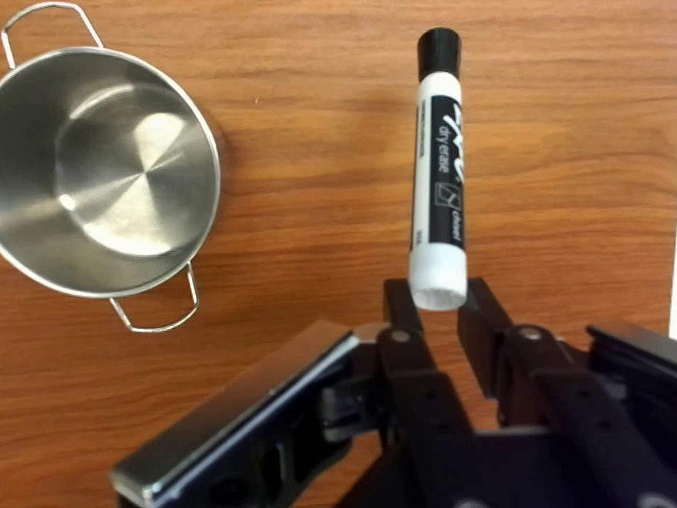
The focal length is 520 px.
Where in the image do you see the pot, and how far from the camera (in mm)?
(17, 190), 230 mm

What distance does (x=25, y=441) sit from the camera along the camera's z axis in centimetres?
29.8

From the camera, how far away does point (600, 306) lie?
0.312 metres

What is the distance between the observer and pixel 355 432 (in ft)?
0.405

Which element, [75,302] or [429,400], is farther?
[75,302]

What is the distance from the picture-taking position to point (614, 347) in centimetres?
11.8

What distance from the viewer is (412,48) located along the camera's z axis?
27.3cm

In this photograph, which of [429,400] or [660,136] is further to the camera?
[660,136]

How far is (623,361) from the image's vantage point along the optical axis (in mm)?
115

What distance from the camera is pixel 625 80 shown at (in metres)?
0.286

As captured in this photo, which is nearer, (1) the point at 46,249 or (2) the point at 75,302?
(1) the point at 46,249

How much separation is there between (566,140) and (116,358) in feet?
0.924

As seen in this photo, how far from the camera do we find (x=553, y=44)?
0.279 metres

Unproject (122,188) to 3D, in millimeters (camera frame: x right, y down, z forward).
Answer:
(-114, -34, 275)

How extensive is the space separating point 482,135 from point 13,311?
0.893 ft

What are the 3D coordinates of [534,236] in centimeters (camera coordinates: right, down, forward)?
(11.5, -1.1, 30.0)

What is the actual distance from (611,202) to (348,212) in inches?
6.11

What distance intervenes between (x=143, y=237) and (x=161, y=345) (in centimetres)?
6.2
